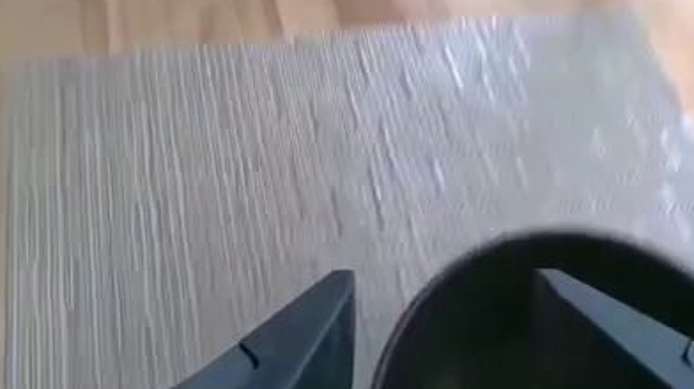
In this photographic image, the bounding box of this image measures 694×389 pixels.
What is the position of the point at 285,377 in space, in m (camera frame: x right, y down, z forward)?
(-0.007, 0.021, 0.066)

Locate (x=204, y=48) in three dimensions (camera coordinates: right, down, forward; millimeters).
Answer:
(-73, -76, 307)

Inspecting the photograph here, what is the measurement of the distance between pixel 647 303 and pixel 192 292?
0.18 metres

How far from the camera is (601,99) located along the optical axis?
323 millimetres

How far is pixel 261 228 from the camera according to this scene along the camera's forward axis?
265mm

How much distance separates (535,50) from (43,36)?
0.27 m

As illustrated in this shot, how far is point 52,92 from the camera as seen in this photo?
28.5 cm

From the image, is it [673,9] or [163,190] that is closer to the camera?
[163,190]

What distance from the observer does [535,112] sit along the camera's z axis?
314mm

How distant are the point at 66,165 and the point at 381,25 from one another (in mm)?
178

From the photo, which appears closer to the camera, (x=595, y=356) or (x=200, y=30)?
(x=595, y=356)

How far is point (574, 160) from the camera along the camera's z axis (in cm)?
30.2

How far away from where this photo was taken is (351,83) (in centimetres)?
30.8

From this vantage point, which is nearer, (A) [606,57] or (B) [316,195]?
(B) [316,195]

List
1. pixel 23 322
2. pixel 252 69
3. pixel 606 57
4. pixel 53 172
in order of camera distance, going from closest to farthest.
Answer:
pixel 23 322
pixel 53 172
pixel 252 69
pixel 606 57

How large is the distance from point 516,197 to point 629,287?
93mm

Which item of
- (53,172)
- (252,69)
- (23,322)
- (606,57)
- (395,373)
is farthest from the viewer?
(606,57)

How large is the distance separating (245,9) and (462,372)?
0.23m

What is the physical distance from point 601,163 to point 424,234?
0.367 feet

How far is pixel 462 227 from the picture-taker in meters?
0.28

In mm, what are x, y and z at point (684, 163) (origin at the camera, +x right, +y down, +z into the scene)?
(191, -18, 310)

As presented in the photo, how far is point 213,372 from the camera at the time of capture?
2.68 inches

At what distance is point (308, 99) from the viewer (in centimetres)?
30.0
